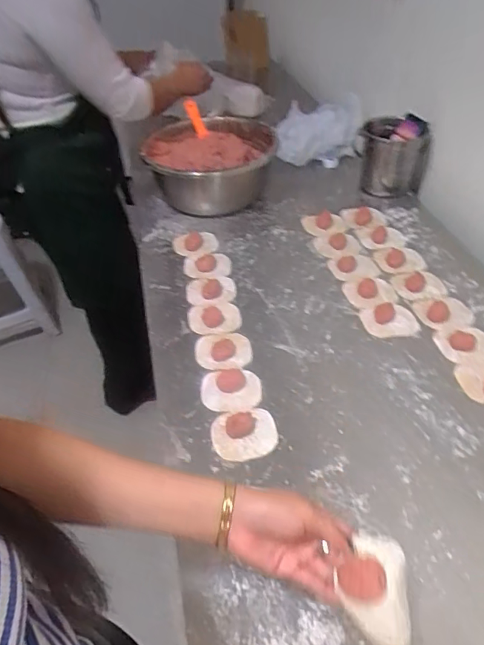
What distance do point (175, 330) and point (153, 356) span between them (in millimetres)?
60

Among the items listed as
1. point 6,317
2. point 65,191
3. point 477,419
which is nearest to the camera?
point 477,419

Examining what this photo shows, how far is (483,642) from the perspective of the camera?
1.487 feet

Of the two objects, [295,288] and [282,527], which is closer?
[282,527]

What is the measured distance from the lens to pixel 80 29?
893 millimetres

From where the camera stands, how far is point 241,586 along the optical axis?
19.60 inches

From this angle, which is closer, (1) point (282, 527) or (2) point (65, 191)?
(1) point (282, 527)

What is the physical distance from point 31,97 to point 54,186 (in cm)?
18.1

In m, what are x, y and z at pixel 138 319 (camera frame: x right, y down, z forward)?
(-0.266, -0.007, 1.244)

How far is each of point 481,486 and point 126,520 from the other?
16.07 inches

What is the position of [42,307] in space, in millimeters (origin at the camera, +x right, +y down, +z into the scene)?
(-763, -59, 1854)

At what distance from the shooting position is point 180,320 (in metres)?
0.797

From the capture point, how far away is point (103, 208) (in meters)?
1.125

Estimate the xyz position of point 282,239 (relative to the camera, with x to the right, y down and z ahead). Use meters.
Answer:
(0.079, -0.163, 0.960)

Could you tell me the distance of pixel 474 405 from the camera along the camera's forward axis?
64.8 cm

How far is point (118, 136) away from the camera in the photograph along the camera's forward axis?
1143 mm

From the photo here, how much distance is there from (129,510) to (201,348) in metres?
0.367

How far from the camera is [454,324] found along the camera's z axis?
29.70 inches

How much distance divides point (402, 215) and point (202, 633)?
81.0cm

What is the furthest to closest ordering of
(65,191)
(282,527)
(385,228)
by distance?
(65,191), (385,228), (282,527)

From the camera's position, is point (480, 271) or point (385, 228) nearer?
point (480, 271)

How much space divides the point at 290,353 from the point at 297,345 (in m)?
0.020

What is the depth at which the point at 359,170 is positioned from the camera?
1134mm
